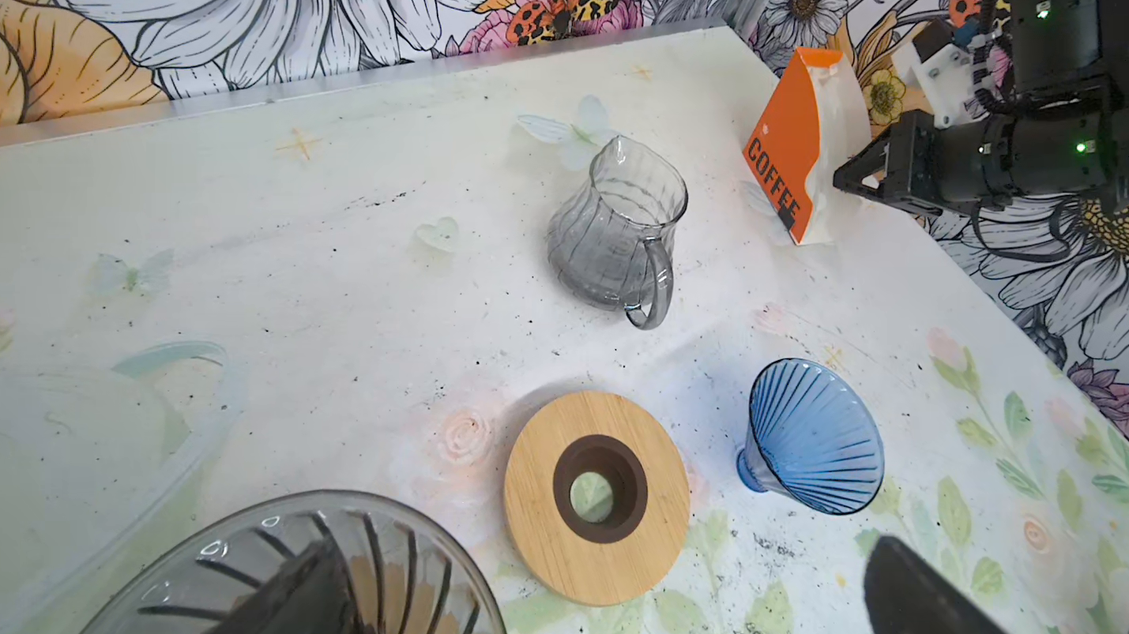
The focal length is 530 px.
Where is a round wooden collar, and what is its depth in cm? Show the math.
Position in the image: (597, 561)
Edges: (505, 498), (688, 498)
Size in the image = 688 - 505 = 183 px
Physical size ≈ 11.7 cm
Distance from the camera = focal length · physical size / size in the image = 530 · 11.7 / 183 = 33.9 cm
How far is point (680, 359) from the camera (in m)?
0.434
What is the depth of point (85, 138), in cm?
38.8
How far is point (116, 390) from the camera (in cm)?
31.1
